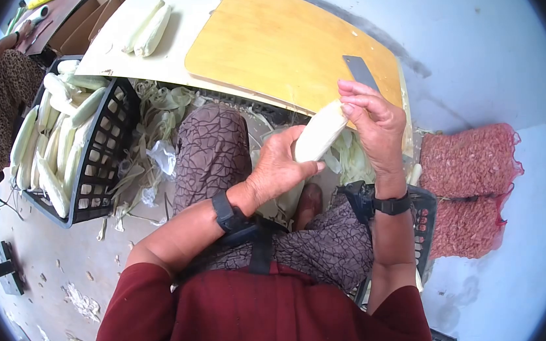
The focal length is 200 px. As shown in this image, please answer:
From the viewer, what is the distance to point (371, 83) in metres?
0.477

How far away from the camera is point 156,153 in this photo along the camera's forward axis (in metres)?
0.542

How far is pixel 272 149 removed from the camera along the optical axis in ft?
0.869

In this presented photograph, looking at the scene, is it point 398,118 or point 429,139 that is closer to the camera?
point 398,118

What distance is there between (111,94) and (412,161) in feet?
4.191

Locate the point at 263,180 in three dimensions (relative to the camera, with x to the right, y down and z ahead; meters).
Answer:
(-0.012, 0.012, 0.256)

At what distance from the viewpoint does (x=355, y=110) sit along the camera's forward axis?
9.08 inches

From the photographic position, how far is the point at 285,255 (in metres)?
0.337

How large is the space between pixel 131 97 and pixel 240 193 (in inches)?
21.13

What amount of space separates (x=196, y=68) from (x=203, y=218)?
281mm

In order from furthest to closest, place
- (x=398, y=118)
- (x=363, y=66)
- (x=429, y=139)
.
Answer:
1. (x=429, y=139)
2. (x=363, y=66)
3. (x=398, y=118)

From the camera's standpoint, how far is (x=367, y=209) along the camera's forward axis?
280mm

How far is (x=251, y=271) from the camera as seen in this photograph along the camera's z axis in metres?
0.275

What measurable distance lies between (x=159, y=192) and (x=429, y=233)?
38.00 inches

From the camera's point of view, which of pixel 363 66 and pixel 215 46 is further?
pixel 363 66

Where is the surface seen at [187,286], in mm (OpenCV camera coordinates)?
(-108, 147, 207)

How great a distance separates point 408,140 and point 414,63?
360mm

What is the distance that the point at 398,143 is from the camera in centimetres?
21.4

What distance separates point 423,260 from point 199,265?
0.757 meters

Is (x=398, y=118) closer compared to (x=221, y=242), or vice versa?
(x=398, y=118)

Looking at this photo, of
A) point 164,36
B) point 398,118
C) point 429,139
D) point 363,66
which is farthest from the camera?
point 429,139

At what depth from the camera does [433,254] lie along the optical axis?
70.9cm

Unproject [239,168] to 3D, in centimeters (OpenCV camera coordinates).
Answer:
(-5.2, -0.3, 31.3)
